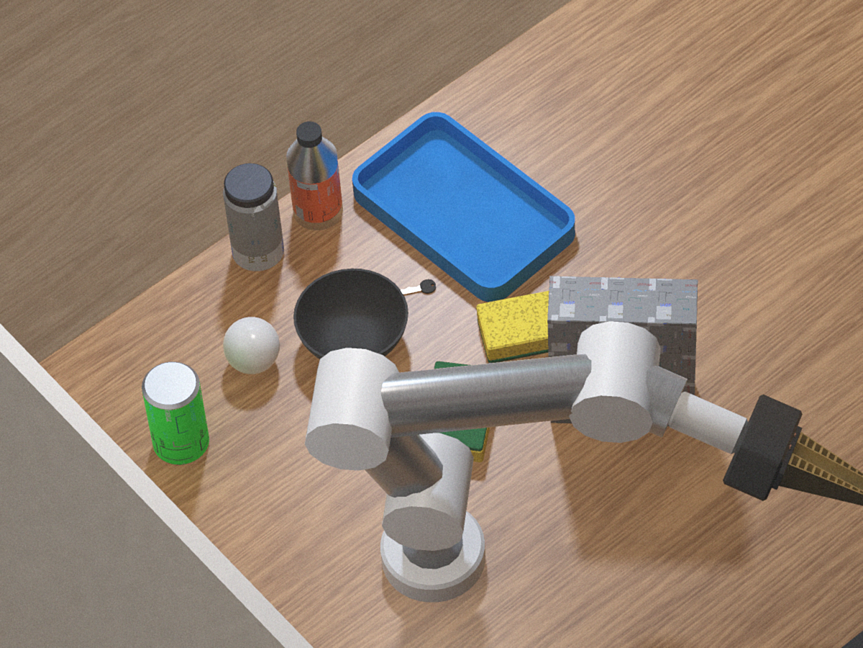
- How far off is the sponge @ (514,327) from whoever took this picture? Roughly is fine.
- around 4.1 meters
- Compare the bowl @ (351,312) with pixel (277,160): which one is closer to the camera?
- the bowl @ (351,312)
- I want to know how far the sponge @ (514,327) is from the ball @ (251,345). Roughly is fine.
- around 0.3 meters
- How far into the scene is the jar @ (253,217), counting from the camera? Roughly is fine.
- around 4.1 meters
- From the jar @ (253,217), how far is pixel (335,55)? Roughly is fine.
- around 1.5 meters
- I'd like the distance from the camera to the ball @ (251,345). Roughly is fine.
- around 4.1 meters
- Find the distance between pixel (352,320) and the camera. Roughly is fine.
- around 4.2 meters
